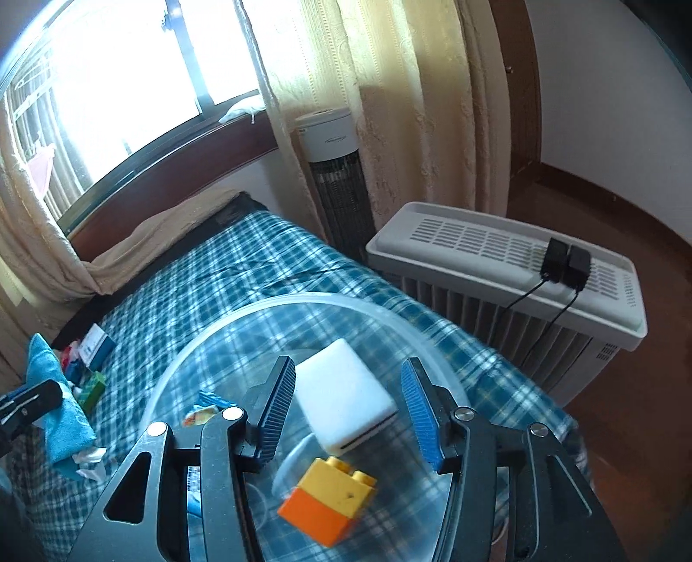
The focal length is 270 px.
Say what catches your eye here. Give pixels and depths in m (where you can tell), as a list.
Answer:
- clear plastic bowl [242, 328]
- white block [346, 393]: 0.138 m
- white heater [510, 268]: 0.366 m
- yellow-and-orange toy brick [328, 506]: 0.093 m

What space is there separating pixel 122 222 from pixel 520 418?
689 millimetres

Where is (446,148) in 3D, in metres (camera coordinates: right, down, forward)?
(0.324, -0.467, 0.732)

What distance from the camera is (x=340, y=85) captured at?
0.45 metres

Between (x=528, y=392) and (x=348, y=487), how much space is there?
0.12m

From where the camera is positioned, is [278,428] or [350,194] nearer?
[278,428]

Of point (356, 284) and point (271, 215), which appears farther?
point (271, 215)

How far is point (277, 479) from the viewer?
0.435 ft

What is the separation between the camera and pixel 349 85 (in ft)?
1.47

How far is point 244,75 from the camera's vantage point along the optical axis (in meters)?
0.49

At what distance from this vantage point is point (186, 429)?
0.227ft

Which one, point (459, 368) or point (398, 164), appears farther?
point (398, 164)

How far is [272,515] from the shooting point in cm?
11.5

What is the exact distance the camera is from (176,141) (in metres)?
0.46

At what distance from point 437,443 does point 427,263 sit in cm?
39.8

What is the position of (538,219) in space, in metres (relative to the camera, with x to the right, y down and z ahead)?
(1.261, -0.479, 1.371)

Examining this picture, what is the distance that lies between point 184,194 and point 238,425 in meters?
0.58

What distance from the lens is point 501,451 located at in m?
0.06
